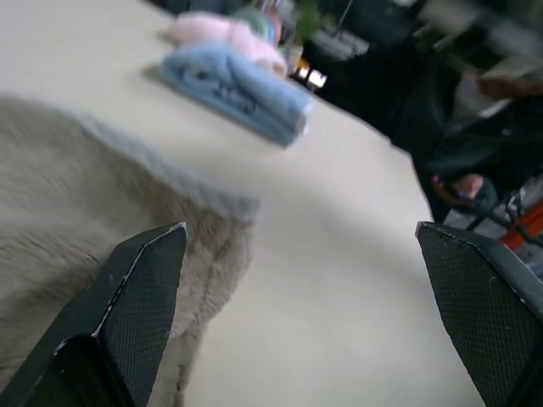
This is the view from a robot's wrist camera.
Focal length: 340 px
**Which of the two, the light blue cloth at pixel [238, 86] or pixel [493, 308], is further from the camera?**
light blue cloth at pixel [238, 86]

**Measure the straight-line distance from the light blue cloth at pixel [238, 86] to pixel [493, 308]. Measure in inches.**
12.9

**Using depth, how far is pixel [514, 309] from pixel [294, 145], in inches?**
14.1

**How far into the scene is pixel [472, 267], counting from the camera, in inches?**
2.9

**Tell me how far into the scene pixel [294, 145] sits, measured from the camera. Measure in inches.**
16.0

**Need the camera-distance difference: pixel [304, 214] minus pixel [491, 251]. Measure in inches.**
8.2

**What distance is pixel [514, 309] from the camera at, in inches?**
2.4

